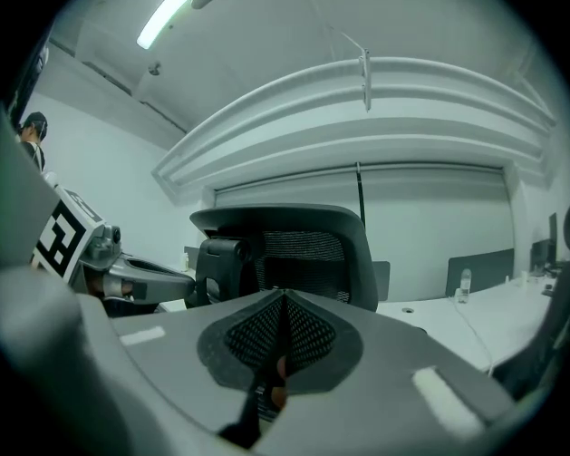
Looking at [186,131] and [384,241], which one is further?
[186,131]

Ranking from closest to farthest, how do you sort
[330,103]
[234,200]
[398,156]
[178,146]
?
[330,103] → [398,156] → [178,146] → [234,200]

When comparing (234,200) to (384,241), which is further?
(234,200)

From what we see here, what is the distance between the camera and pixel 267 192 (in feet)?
4.670

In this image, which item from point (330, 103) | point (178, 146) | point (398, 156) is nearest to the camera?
point (330, 103)

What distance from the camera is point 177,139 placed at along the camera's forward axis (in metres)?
2.043

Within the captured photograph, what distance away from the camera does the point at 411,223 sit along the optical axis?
828mm

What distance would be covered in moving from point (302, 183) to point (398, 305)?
1.194m

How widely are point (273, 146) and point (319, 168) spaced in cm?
46.5

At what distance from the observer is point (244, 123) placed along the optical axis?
900 mm

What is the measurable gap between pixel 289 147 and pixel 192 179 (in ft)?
4.831

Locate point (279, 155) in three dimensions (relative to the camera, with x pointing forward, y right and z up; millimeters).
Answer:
(1168, -51, 665)

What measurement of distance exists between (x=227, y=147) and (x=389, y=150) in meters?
1.513

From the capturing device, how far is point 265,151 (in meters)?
1.200

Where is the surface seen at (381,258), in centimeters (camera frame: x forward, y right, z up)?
(92.0, 74.4, -24.0)

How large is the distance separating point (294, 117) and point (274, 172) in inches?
21.57

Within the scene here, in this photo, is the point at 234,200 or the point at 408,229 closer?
the point at 408,229

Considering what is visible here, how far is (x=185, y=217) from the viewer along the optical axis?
66.39 inches

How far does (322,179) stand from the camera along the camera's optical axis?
46.59 inches

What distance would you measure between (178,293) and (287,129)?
1264 millimetres

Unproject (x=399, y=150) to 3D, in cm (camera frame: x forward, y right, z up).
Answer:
(79.1, 88.3, 59.8)

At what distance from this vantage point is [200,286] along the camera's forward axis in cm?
14.8

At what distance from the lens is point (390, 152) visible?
32.87 inches
